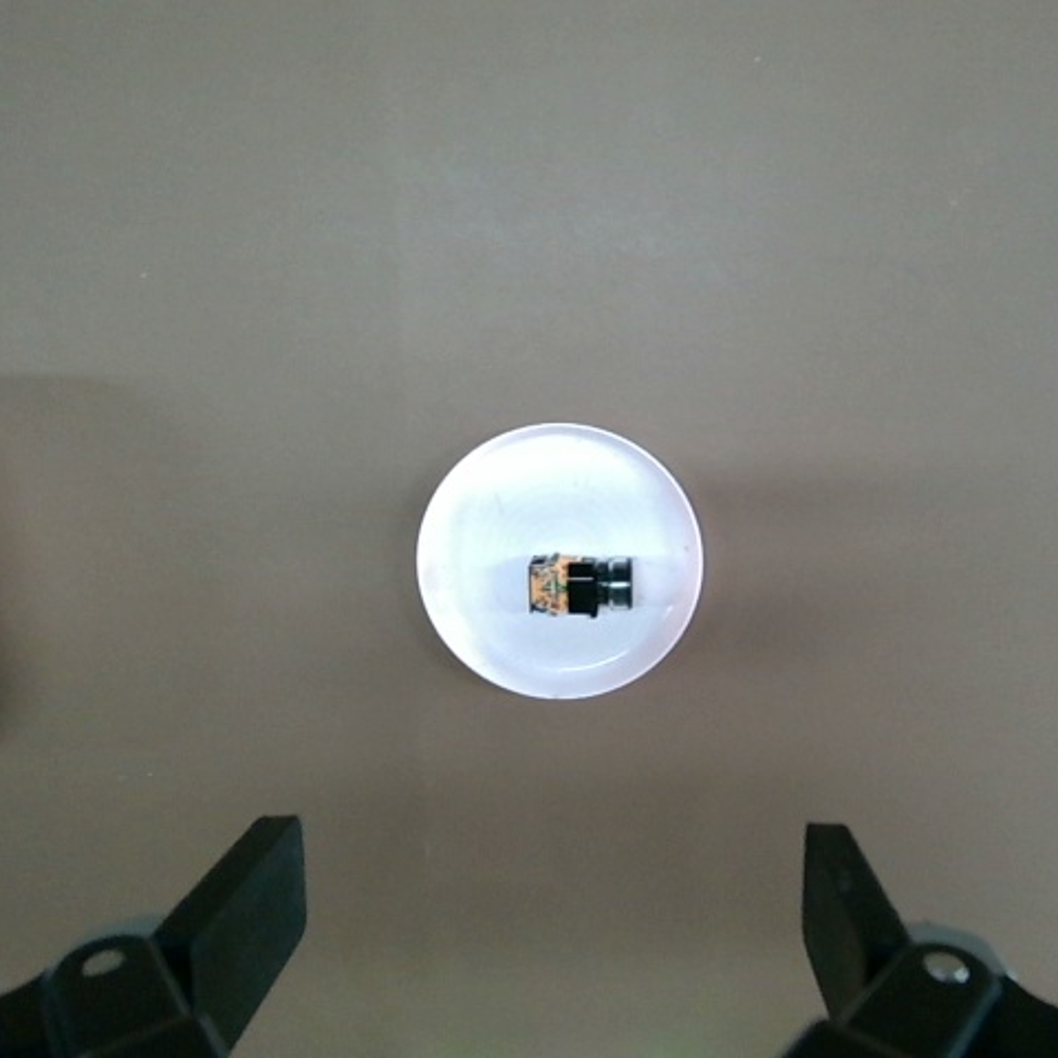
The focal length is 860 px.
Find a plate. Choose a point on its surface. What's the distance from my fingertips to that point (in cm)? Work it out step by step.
Where the fingertips would meet: at (562, 843), depth ≈ 16.4 cm
Plate: at (556, 486), depth ≈ 56.2 cm
Ahead = object depth - fingertip depth = 56.2 - 16.4 = 39.8 cm
Right of the fingertips ≈ -3.0 cm
Down from the fingertips ≈ -9.1 cm
Straight-line distance = √(ahead² + right² + down²) = √(39.8² + (-3.0)² + (-9.1)²) = 40.9 cm
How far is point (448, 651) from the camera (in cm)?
58.5
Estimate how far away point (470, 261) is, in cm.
53.2
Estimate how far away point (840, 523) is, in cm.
57.3
